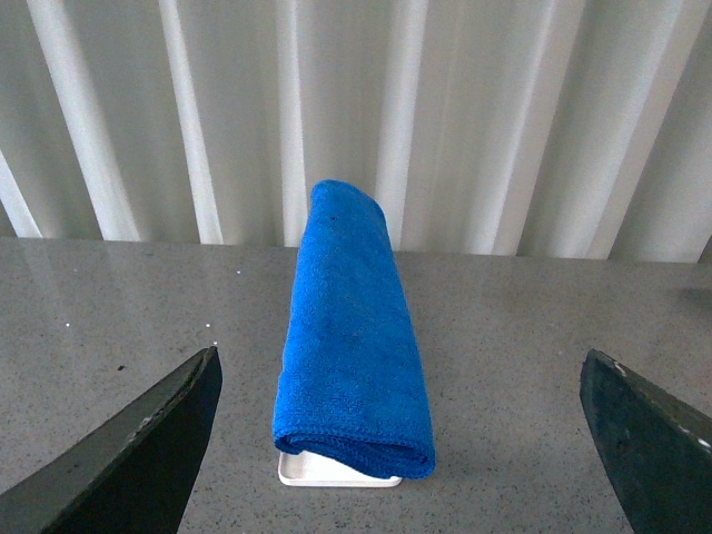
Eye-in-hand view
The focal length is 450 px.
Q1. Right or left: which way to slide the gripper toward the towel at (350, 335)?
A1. left

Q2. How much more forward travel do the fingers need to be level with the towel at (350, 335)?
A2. 7.3 in

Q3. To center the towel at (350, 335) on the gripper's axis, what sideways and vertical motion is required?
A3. 0.5 in to the left; 5.3 in down

